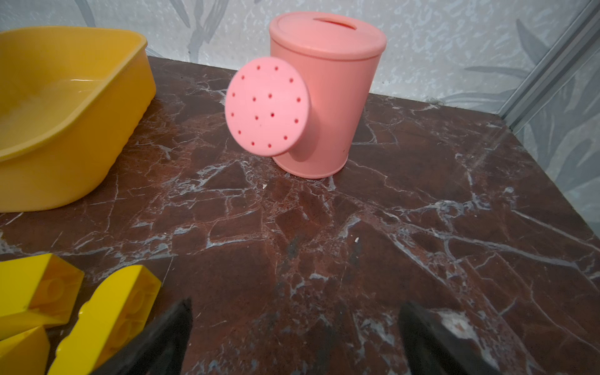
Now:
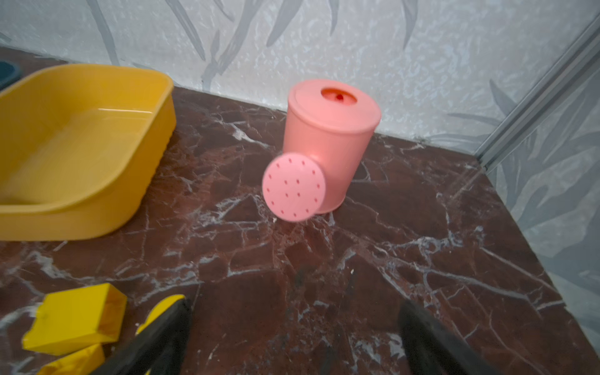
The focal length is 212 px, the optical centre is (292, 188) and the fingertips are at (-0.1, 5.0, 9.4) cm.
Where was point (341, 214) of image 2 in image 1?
[342, 178]
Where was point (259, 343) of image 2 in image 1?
[241, 324]
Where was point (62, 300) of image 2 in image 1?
out of view
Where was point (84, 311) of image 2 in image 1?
[16, 287]
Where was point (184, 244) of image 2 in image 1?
[157, 215]
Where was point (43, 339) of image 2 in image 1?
out of view
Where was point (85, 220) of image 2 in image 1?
[32, 184]
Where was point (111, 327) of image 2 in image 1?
[58, 307]
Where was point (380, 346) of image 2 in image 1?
[393, 324]
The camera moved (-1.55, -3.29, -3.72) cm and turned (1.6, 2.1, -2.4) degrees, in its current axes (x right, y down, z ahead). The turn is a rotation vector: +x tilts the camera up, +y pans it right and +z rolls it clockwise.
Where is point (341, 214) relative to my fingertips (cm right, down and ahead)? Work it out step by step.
In image 1: (342, 178)
Lens distortion: small, but non-square pixels can throw off triangulation
Depth ≈ 27.5 cm
Right of the camera ≈ 6.4 cm
Down from the camera ≈ 3.1 cm
Offset = (right, down, depth) − fingertips = (6.4, 3.1, 27.5) − (-0.1, 5.0, 9.4) = (6.5, -1.9, 18.1) cm
Between the fingers? no
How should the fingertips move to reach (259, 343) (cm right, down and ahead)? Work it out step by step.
In image 1: (241, 324)
Lens distortion: small
Without the rotation = (241, 324) rotated by (-1.6, -2.1, 2.4) degrees = (226, 331)
Shift in x = 226 − 259 = -33 px
Pixels from centre = 226 − 292 = -66 px
Depth = (focal length × move right − pixels from centre × move ahead) ÷ shift = (212 × (-1.55) − (-66) × (-3.72)) ÷ (-33) = (-328.6 − 245.52) ÷ (-33) = -574.12 ÷ (-33) = 17.4 cm
Right of the camera ≈ -2.7 cm
Down from the camera ≈ 11.9 cm
Offset = (right, down, depth) − fingertips = (-2.7, 11.9, 17.4) − (-0.1, 5.0, 9.4) = (-2.6, 6.9, 8.0) cm
Between the fingers? no
